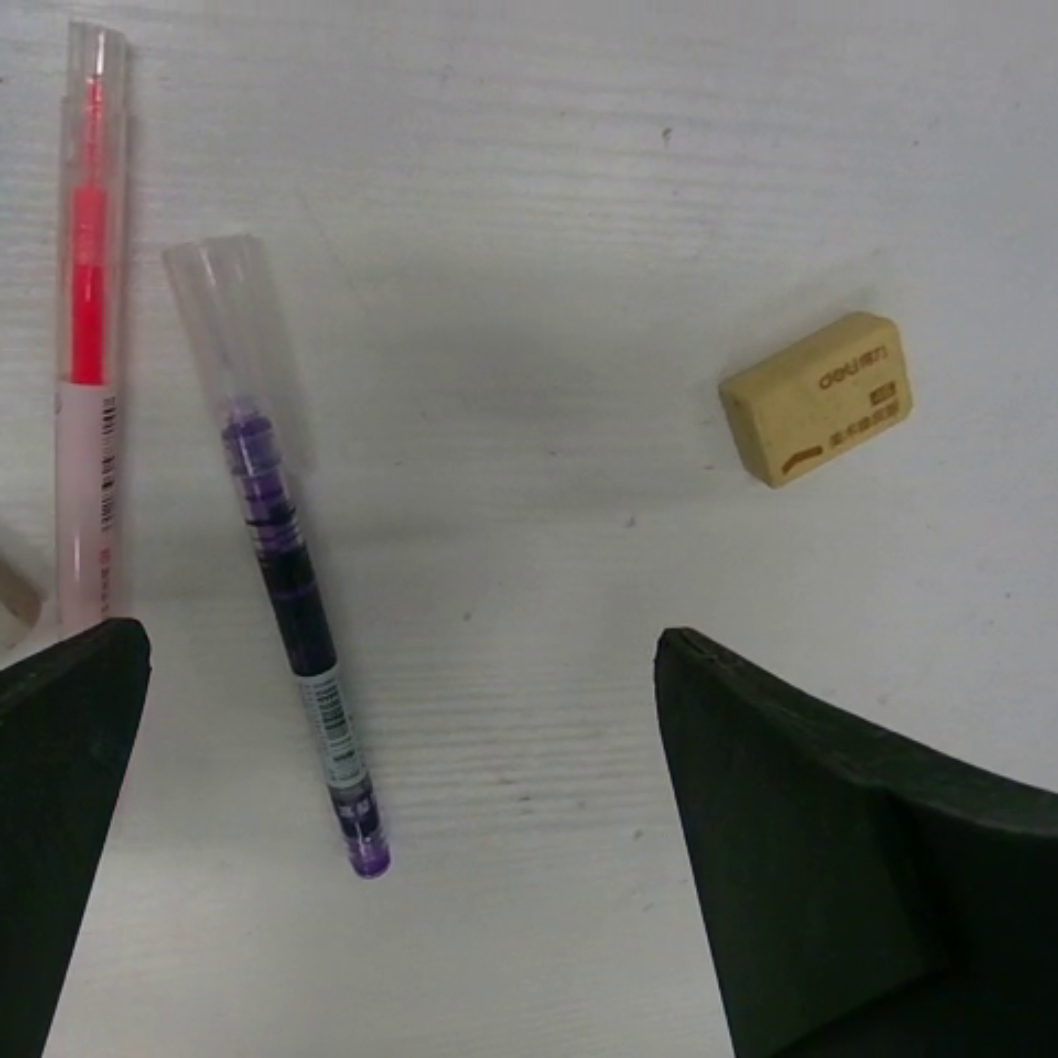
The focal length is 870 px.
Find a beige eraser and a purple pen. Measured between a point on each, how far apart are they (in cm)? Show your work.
Beige eraser: at (825, 395), depth ≈ 16.4 cm
Purple pen: at (223, 292), depth ≈ 14.5 cm
Offset in the image plane ≈ 11.1 cm
Depth offset = 16.4 − 14.5 = 1.9 cm
Distance = √(offset in the image plane² + depth offset²) = √(11.1² + 1.9²) = 11.3 cm
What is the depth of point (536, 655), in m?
0.189
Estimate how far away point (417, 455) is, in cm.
16.5
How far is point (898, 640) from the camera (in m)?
0.210
